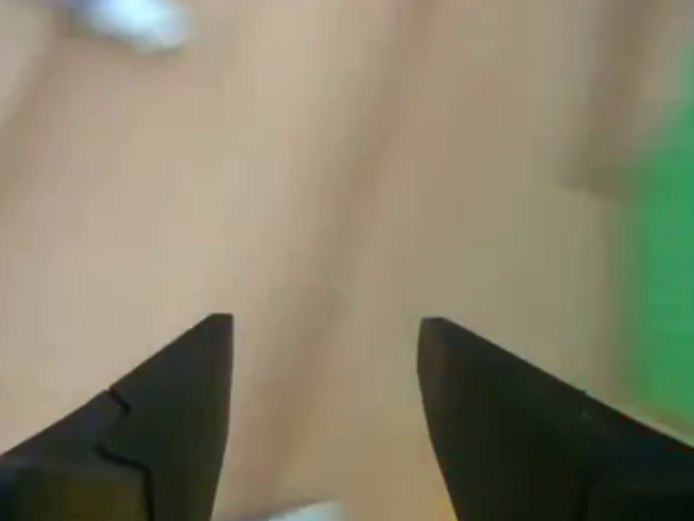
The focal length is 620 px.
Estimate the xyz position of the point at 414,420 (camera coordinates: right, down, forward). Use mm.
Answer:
(21, 52, 207)

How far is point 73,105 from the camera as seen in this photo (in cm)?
21.7

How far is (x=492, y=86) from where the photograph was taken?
0.238 m

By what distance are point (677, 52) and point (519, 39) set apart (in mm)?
62

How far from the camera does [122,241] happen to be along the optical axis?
0.208m

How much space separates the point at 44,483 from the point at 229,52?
0.215 meters

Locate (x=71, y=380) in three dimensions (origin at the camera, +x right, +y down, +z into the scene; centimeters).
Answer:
(-9.1, 4.0, 19.6)

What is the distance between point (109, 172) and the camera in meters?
0.213

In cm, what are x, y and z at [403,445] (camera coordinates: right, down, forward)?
(1.7, 6.0, 20.5)

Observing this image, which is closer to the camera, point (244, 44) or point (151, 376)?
point (151, 376)

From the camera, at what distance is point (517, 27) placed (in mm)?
245

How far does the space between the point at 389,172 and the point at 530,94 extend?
64 millimetres

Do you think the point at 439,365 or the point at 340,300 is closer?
the point at 439,365

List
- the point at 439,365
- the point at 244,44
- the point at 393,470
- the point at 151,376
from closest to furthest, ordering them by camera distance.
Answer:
the point at 151,376 < the point at 439,365 < the point at 393,470 < the point at 244,44

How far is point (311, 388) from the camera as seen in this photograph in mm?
205

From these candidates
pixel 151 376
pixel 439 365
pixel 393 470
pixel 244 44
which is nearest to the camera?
pixel 151 376

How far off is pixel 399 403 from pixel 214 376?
0.133 metres

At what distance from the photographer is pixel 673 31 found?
25.2cm

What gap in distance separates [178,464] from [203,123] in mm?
173

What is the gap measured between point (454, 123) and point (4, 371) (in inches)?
7.10

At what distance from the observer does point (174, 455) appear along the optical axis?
6.6cm

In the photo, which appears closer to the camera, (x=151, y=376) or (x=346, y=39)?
(x=151, y=376)

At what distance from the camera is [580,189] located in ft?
0.762
